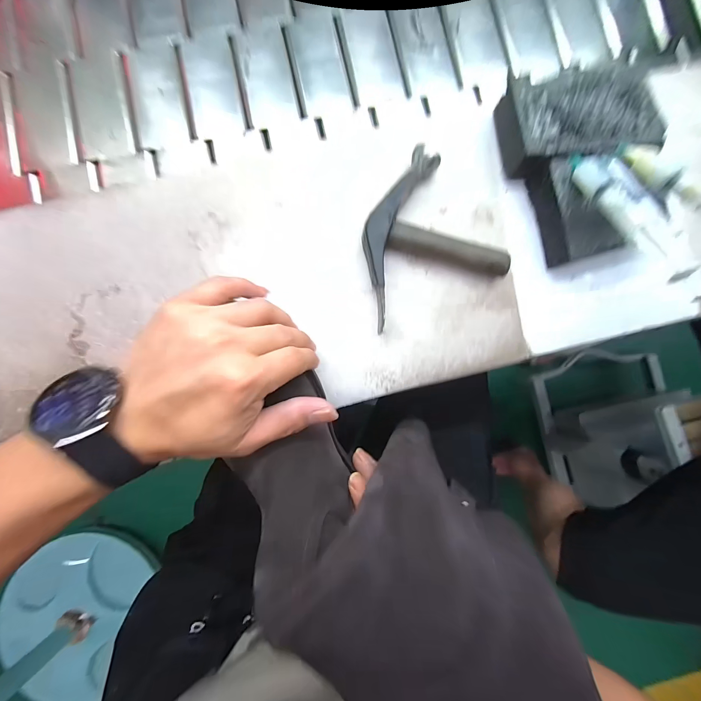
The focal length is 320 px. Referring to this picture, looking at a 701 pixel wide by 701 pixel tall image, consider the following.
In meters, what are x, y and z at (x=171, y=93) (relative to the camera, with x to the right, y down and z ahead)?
(-0.207, -0.297, 0.364)

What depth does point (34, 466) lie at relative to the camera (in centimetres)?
16.7

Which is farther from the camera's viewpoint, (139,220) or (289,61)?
(289,61)

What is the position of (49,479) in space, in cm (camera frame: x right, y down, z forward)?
(-16.0, 6.8, 16.7)

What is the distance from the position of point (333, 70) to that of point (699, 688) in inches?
79.33

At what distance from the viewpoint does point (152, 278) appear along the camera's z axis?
290mm

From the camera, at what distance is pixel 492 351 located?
11.57 inches

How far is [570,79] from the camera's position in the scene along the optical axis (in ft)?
0.91

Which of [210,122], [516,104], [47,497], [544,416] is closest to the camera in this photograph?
[47,497]

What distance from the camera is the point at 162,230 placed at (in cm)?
29.1

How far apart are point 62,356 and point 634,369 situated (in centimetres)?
134.2

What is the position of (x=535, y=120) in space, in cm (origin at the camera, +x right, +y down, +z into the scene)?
(16.4, -20.4, 27.9)

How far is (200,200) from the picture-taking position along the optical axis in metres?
0.30

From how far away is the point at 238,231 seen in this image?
0.962ft

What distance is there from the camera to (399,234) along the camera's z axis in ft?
0.92

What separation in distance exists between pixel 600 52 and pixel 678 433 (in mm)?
603

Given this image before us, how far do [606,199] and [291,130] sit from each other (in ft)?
1.06

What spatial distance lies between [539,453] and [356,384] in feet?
2.98

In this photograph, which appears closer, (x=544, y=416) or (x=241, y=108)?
(x=241, y=108)

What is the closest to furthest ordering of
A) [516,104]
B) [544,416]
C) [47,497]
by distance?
[47,497], [516,104], [544,416]

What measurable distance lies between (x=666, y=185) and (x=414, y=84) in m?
0.28

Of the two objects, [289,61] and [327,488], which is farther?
[289,61]

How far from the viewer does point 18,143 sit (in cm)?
35.4
